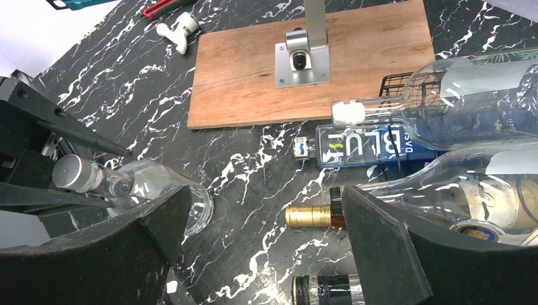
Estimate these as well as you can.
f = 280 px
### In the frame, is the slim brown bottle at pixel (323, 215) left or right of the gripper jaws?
right

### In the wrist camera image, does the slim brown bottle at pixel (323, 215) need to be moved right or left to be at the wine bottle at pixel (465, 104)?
right

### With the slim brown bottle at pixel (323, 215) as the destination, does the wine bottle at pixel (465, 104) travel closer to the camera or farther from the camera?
farther

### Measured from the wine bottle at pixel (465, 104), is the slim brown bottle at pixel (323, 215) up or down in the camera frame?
down

